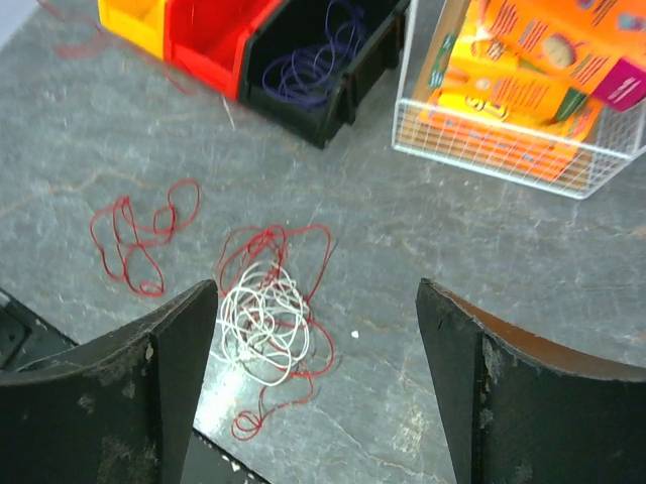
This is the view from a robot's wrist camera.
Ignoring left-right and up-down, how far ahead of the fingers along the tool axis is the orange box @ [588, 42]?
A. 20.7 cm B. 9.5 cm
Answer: A.
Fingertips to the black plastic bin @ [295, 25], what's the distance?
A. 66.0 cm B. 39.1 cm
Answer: B.
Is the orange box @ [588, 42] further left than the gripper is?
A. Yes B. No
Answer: B.
